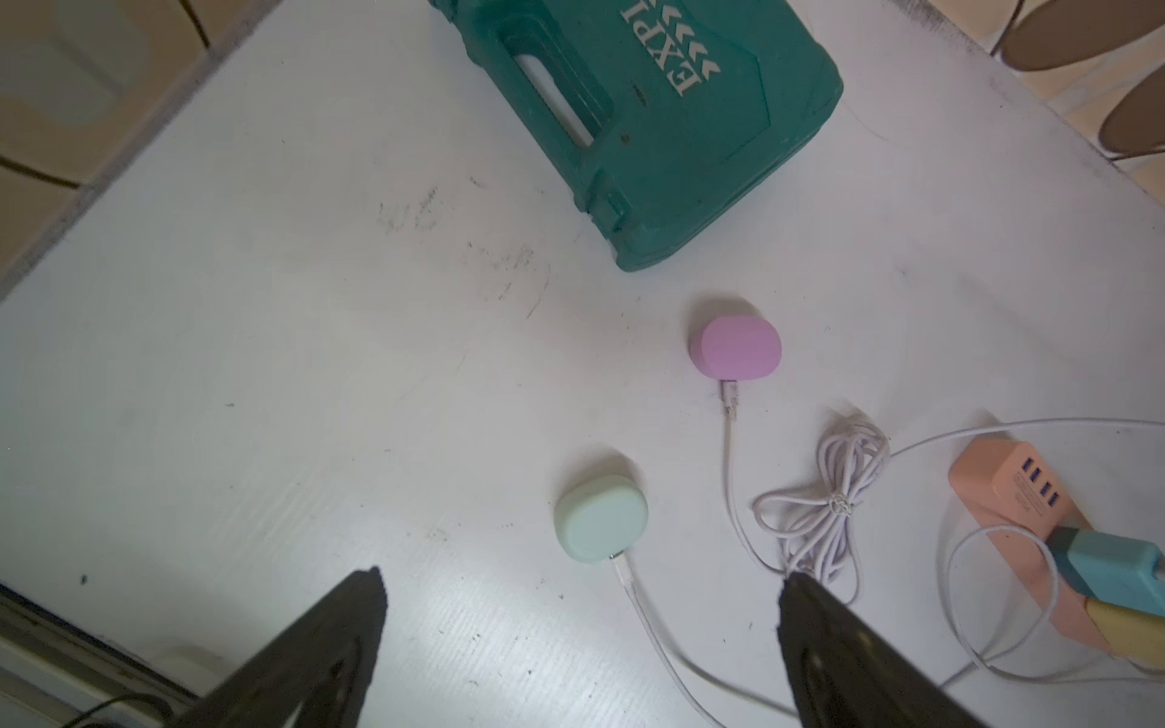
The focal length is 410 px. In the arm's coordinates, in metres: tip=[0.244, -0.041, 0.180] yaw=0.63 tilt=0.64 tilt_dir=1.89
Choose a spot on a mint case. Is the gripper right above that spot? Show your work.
Mint case: at (602, 519)
Spot straight below the gripper: (521, 484)
Error right in the image ~ 0.050 m
Error up in the image ~ -0.021 m
Image right, in the arm's axes = (cos(yaw), sin(yaw)) = (cos(0.63), sin(0.63)) = (0.808, 0.589)
Image up, in the arm's axes = (-sin(yaw), cos(yaw)) = (-0.589, 0.808)
Move = error right * image right + error up * image up = 0.050 * (0.808, 0.589) + (-0.021) * (-0.589, 0.808) = (0.053, 0.012) m
Target = tip + move = (0.244, -0.041) + (0.053, 0.012) = (0.297, -0.029) m
Length of the move = sqrt(0.053**2 + 0.012**2) = 0.054 m
Lined up (within 0.02 m)? 0.054 >= 0.02, so no
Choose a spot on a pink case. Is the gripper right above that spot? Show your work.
Pink case: at (736, 347)
Spot straight below the gripper: (521, 484)
Error right in the image ~ 0.139 m
Error up in the image ~ 0.083 m
Image right, in the arm's axes = (cos(yaw), sin(yaw)) = (cos(0.63), sin(0.63)) = (0.808, 0.589)
Image up, in the arm's axes = (-sin(yaw), cos(yaw)) = (-0.589, 0.808)
Move = error right * image right + error up * image up = 0.139 * (0.808, 0.589) + 0.083 * (-0.589, 0.808) = (0.063, 0.149) m
Target = tip + move = (0.244, -0.041) + (0.063, 0.149) = (0.307, 0.108) m
Length of the move = sqrt(0.063**2 + 0.149**2) = 0.162 m
Lined up (within 0.02 m)? 0.162 >= 0.02, so no
